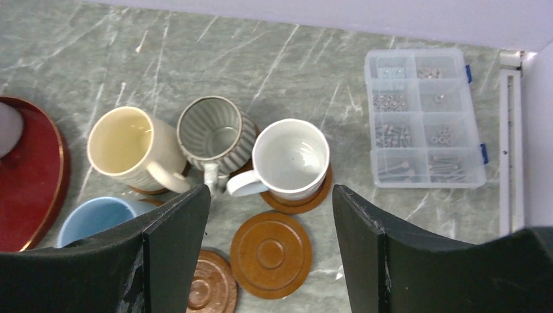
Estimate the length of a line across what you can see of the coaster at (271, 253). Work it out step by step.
True span ≈ 10.8 cm
Opposite edges: (230, 255), (312, 255)
Apparent span = 312 - 230 = 82 px
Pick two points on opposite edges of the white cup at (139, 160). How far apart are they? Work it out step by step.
True span ≈ 9.2 cm
Opposite edges: (129, 185), (157, 119)
Apparent span = √((157 - 129)² + (185 - 119)²) = 72 px
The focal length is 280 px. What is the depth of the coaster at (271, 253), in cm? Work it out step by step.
Depth = focal length × true span / apparent span = 280 × 10.8 / 82 = 36.9 cm
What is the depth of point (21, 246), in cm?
41.2
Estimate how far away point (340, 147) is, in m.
0.42
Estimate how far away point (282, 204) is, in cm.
39.2
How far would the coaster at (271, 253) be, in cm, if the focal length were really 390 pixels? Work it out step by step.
Depth = focal length × true span / apparent span = 390 × 10.8 / 82 = 51.4 cm
